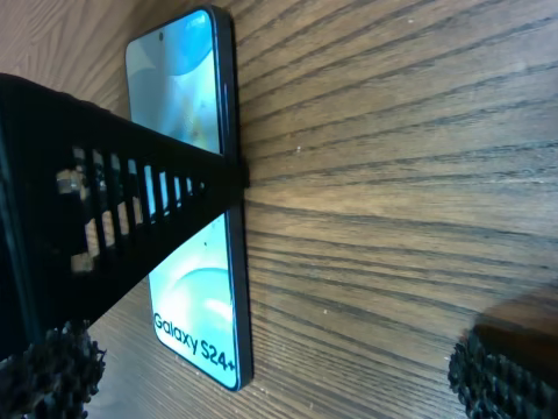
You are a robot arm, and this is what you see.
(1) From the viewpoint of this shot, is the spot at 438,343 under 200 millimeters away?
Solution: yes
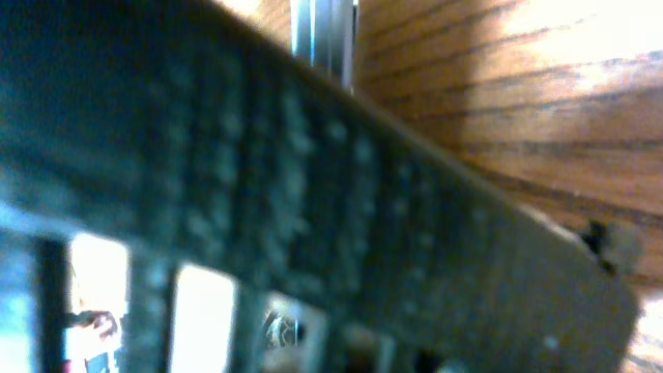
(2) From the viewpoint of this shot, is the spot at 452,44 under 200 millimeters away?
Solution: yes
